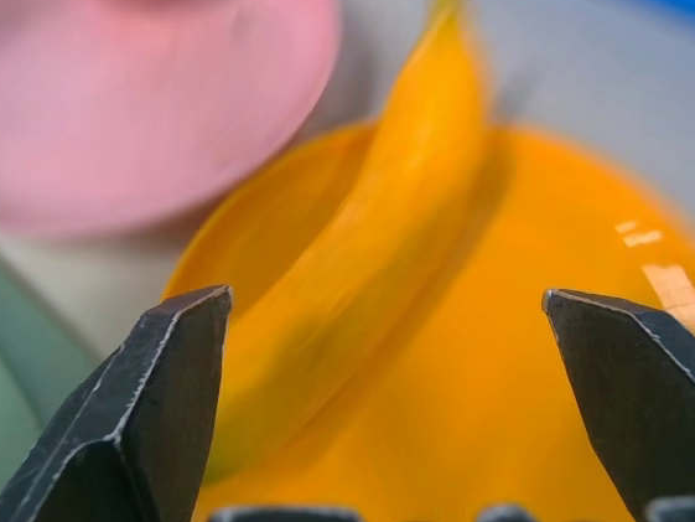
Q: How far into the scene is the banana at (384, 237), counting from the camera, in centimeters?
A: Approx. 15.7 centimeters
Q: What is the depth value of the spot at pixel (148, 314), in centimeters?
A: Approx. 7.6 centimeters
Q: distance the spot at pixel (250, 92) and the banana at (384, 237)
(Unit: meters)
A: Approx. 0.108 meters
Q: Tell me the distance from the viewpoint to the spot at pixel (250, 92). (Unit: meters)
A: Approx. 0.219 meters
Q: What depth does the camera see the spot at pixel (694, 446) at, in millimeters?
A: Approx. 63 millimeters
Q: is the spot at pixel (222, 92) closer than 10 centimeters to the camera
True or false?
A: False
